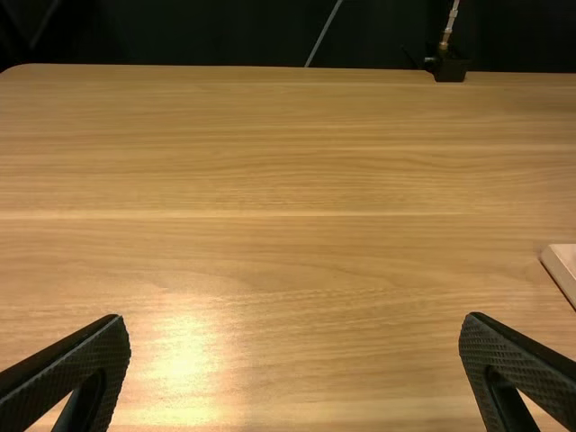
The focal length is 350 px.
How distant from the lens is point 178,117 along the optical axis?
1.432 feet

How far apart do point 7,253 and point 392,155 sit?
1.199ft

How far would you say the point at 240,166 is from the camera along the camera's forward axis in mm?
364

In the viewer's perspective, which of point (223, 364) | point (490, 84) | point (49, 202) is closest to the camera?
point (223, 364)

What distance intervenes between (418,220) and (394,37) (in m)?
0.434

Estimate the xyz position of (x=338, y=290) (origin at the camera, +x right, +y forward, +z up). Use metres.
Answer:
(0.034, 0.254, -0.055)

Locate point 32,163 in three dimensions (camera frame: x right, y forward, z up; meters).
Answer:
(-0.265, 0.358, 0.052)

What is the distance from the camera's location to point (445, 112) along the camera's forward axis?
47.1cm

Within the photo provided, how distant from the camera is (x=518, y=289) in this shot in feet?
0.851

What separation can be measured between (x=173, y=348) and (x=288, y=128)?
28.8cm

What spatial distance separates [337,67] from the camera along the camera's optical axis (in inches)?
24.70

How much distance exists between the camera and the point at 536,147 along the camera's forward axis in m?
0.413

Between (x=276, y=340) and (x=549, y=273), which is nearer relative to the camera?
(x=276, y=340)

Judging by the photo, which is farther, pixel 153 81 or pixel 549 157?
pixel 153 81

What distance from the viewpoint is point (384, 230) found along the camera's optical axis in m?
0.301

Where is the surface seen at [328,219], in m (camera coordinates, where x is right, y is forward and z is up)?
(0.033, 0.310, -0.004)

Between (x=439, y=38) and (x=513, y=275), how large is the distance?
19.88 inches

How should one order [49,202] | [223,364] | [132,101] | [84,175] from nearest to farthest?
[223,364]
[49,202]
[84,175]
[132,101]

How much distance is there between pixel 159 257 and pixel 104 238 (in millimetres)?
54

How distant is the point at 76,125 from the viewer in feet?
1.363

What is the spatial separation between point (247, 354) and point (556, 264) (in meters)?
0.236

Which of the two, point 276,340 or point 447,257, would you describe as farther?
point 447,257

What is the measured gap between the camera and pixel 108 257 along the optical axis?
27.0 centimetres
